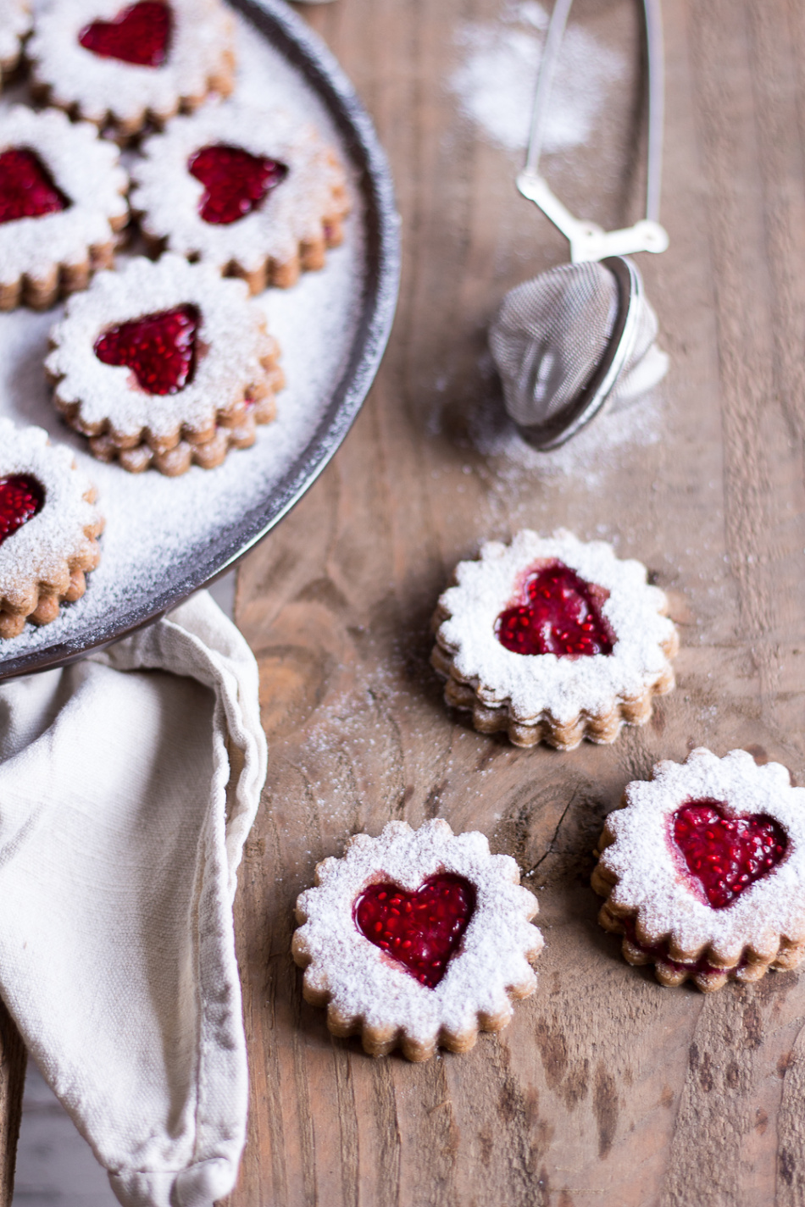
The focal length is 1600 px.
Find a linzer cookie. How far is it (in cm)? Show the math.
Position in the image: (418, 939)
Edge pixels: (295, 959), (536, 927)
Size in pixels = √((536 − 295)² + (959 − 927)²) = 243 px
True size ≈ 5.9 cm
Depth = focal length × true size ÷ size in pixels = 1600 × 5.9 ÷ 243 = 38.8 cm
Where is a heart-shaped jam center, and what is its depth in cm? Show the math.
Position in the image: (418, 922)
Edge pixels: (358, 926), (469, 920)
Size in pixels = √((469 − 358)² + (926 − 920)²) = 111 px
True size ≈ 2.7 cm
Depth = focal length × true size ÷ size in pixels = 1600 × 2.7 ÷ 111 = 38.9 cm
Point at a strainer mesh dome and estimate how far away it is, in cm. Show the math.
Position in the image: (560, 338)
Edge pixels: (506, 408), (614, 278)
Size in pixels = √((614 − 506)² + (408 − 278)²) = 169 px
True size ≈ 4.9 cm
Depth = focal length × true size ÷ size in pixels = 1600 × 4.9 ÷ 169 = 46.4 cm
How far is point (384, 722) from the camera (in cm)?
43.7
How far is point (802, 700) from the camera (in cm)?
43.9
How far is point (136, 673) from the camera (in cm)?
43.9
